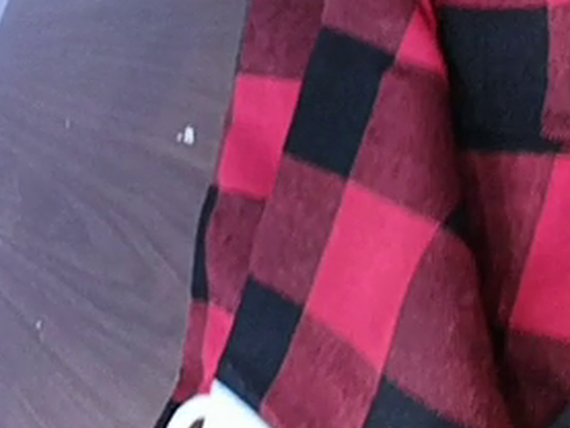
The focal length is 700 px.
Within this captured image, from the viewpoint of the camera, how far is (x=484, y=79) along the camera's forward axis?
6.45 inches

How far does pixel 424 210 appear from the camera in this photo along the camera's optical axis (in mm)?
156

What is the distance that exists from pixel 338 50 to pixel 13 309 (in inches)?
10.60

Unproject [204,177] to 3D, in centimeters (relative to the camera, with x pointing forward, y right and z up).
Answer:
(26.1, -3.0, 1.3)

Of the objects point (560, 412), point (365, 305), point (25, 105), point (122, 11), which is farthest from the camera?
point (25, 105)

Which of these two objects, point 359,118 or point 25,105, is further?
point 25,105

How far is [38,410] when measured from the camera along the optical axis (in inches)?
12.76

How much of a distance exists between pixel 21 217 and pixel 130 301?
5.79 inches

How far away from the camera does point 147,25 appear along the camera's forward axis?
0.33 metres

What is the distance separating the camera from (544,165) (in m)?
0.15

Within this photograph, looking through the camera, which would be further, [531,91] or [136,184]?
[136,184]

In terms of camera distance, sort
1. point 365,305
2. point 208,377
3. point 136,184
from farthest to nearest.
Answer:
point 136,184 → point 208,377 → point 365,305

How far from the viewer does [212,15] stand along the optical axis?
28.5 centimetres

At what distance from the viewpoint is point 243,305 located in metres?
0.20

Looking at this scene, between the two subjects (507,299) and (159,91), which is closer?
(507,299)

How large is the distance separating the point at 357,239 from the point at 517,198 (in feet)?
0.13

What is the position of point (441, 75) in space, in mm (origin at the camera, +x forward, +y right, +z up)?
(169, 39, 34)

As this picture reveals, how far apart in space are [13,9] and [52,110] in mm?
186

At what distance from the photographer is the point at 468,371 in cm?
13.7

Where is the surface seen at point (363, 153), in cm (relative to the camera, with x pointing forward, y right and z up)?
(17.5, 2.0, 1.5)

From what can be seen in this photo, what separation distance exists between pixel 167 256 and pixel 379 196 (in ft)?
0.41

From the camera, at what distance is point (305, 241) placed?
7.30 inches

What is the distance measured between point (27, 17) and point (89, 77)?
0.545 feet
